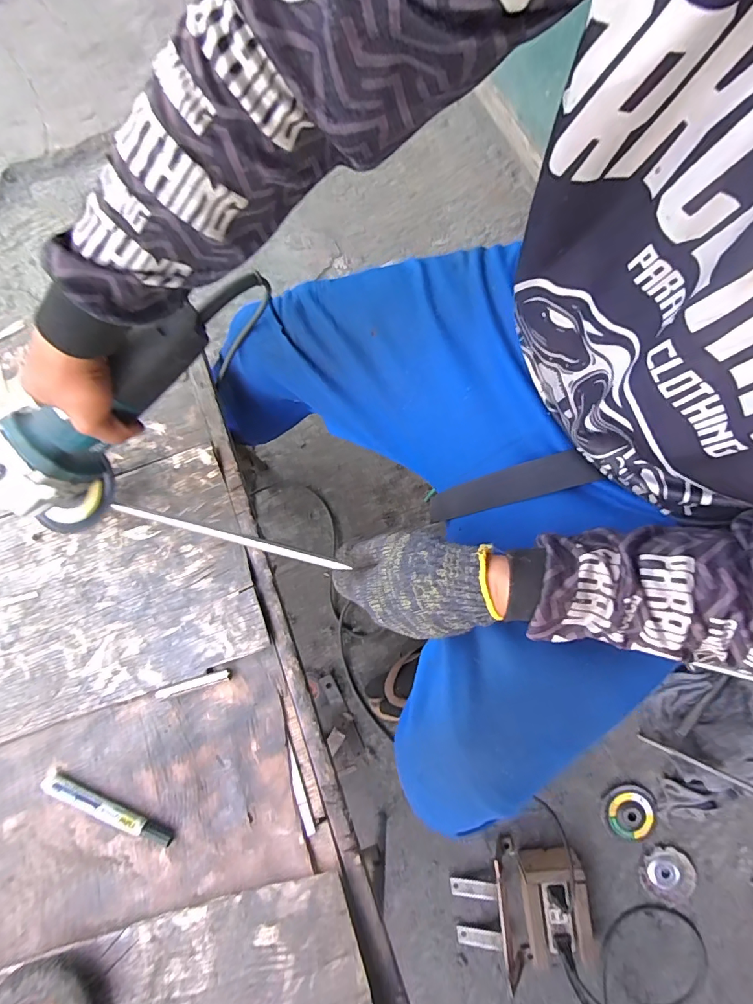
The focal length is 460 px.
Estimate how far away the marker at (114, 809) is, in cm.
45.0
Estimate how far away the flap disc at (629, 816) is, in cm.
77.1
